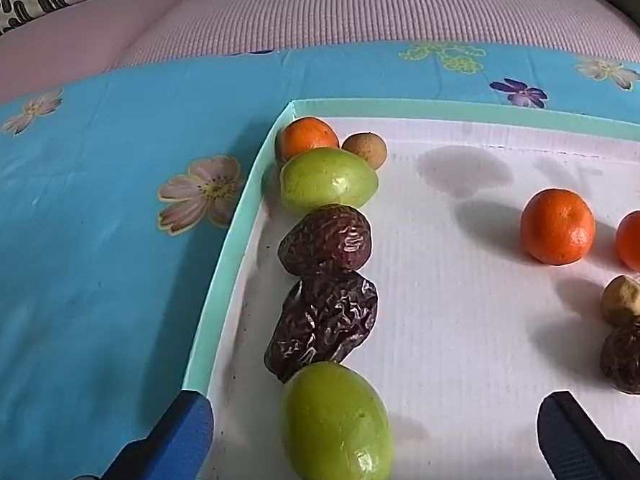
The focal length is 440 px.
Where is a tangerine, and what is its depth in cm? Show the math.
Pixel: (306, 136)
Opposite edges: (276, 146), (331, 128)
Apparent span = sqrt((331 - 276)**2 + (146 - 128)**2) = 58 px
Physical span ~ 3.4 cm
Distance = focal length * physical span / apparent span = 440 * 3.4 / 58 = 25.8 cm
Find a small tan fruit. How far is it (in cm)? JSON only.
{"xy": [625, 300], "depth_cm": 18.1}
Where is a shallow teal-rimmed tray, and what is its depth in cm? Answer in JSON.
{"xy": [224, 284], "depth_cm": 19.2}
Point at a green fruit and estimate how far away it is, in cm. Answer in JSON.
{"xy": [325, 179], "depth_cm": 21.8}
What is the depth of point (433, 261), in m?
0.221
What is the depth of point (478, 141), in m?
0.279
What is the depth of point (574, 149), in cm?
27.5
